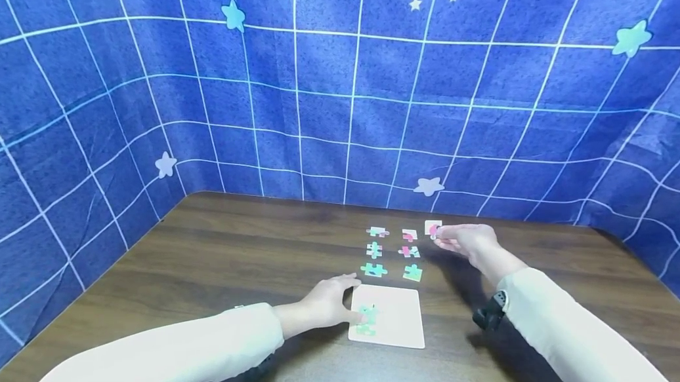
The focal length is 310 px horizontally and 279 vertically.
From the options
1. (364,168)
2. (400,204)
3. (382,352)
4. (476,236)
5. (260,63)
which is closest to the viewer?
(382,352)

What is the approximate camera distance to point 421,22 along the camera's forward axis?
462 mm

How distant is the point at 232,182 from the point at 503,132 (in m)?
0.62

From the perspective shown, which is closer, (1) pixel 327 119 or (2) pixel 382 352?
(2) pixel 382 352

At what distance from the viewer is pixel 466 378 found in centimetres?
42.7

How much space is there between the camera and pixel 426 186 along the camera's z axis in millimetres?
688

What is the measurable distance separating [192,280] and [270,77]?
0.43 m

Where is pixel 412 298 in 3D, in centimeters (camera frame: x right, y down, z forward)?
(12.0, 19.9, 53.1)

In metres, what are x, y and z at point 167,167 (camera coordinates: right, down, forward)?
(-0.395, -0.059, 0.704)

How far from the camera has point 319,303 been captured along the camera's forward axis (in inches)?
16.79

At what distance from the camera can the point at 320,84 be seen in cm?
55.2

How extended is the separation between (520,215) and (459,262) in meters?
0.24

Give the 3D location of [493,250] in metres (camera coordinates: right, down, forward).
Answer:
(0.225, 0.096, 0.467)

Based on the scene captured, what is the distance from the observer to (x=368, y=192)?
2.435ft

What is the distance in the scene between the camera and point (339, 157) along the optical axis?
668 mm

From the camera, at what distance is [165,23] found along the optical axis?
54.5cm

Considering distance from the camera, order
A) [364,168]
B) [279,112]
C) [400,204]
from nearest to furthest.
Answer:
[279,112]
[364,168]
[400,204]

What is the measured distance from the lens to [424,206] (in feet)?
2.45

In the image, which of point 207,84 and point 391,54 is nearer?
point 391,54

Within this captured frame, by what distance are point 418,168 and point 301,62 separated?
321 mm

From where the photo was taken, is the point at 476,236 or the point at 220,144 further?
the point at 220,144

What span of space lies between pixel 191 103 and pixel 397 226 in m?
0.53

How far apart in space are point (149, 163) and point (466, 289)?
0.68m
